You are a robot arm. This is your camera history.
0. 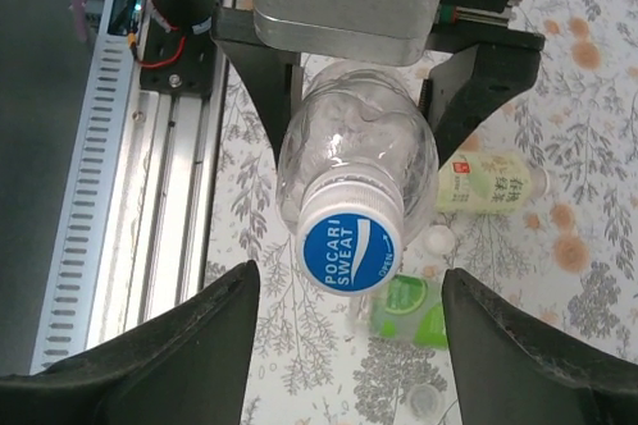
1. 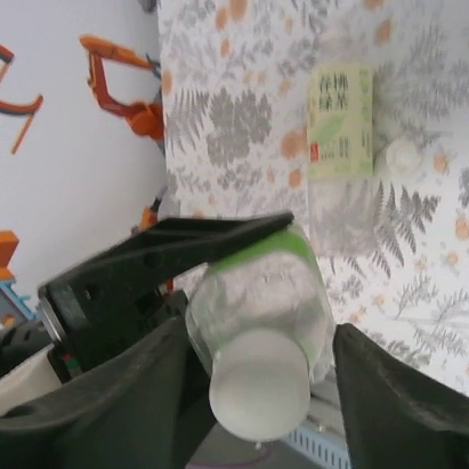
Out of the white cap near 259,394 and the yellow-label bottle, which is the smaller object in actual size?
white cap
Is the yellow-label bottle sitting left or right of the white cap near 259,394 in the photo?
right
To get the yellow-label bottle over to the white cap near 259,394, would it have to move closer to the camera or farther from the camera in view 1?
closer
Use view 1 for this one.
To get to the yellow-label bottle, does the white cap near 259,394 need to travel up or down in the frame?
up
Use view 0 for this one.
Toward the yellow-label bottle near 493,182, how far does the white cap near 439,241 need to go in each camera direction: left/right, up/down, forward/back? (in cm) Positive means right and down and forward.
+4.7, -5.9, -3.0
